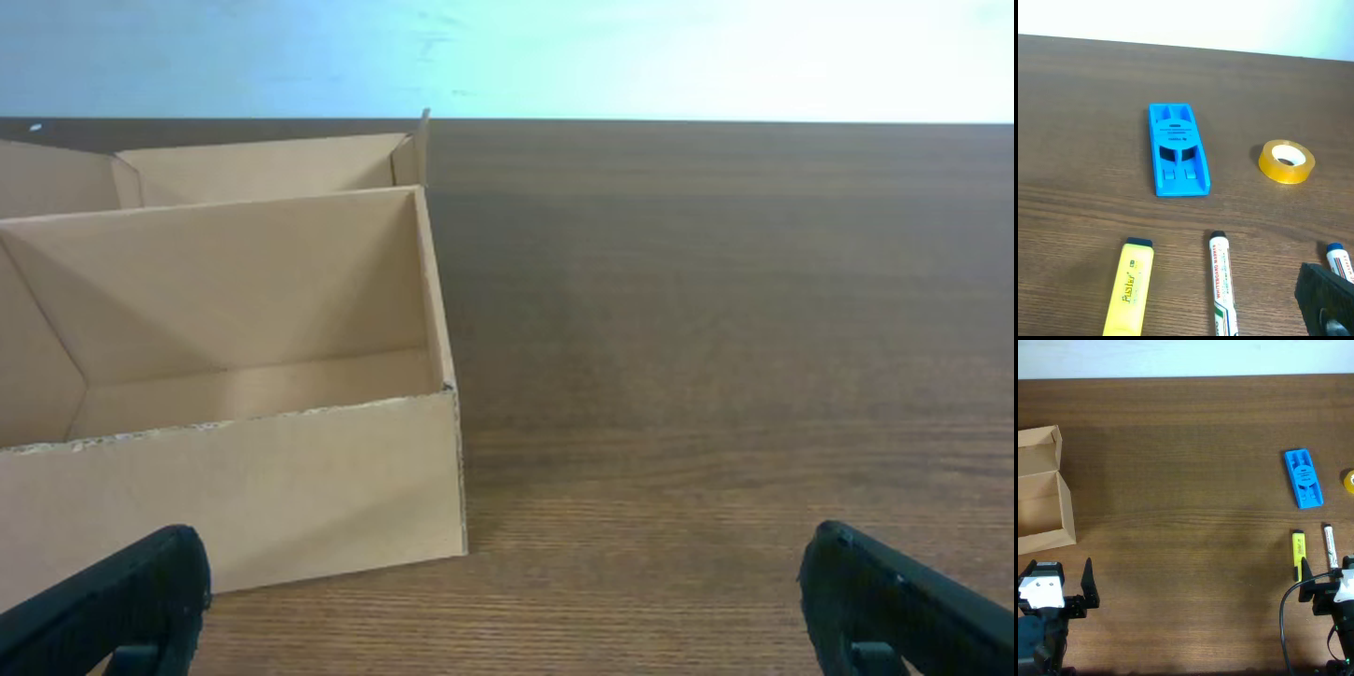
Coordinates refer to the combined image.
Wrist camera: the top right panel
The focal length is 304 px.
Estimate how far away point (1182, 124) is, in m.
0.349
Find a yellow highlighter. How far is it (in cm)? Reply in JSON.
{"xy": [1130, 293], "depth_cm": 22.0}
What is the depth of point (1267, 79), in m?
0.504
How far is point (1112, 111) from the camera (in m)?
0.412
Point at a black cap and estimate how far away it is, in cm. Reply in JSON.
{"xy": [1218, 234], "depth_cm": 26.1}
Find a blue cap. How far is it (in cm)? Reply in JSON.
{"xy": [1335, 247], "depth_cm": 25.6}
